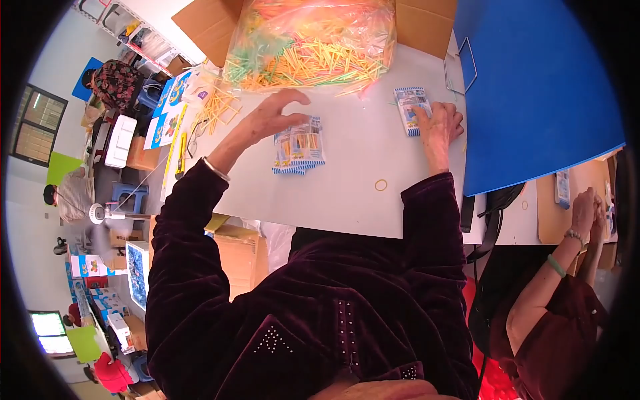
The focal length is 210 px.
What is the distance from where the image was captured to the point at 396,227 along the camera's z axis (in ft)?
1.110

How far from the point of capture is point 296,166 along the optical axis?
0.382 m

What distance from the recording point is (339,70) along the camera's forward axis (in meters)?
0.399

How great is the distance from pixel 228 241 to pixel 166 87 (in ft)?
3.911

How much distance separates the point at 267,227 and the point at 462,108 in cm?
106.0

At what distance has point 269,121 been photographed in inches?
10.60

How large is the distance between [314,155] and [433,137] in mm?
218

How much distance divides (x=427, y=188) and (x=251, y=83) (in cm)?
43.6

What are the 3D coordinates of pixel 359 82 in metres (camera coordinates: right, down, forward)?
(0.086, -0.254, 0.388)

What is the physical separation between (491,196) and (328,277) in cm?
33.2

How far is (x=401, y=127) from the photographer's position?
0.360 metres

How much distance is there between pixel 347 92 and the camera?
39.2 centimetres

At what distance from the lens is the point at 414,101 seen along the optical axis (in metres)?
0.351

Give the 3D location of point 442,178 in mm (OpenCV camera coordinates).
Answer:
(191, -32, 276)

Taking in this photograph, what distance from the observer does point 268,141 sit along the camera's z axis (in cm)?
41.2

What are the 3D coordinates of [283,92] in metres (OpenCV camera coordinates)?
(-0.060, -0.181, 0.310)

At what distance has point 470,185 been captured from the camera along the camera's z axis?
0.968 feet
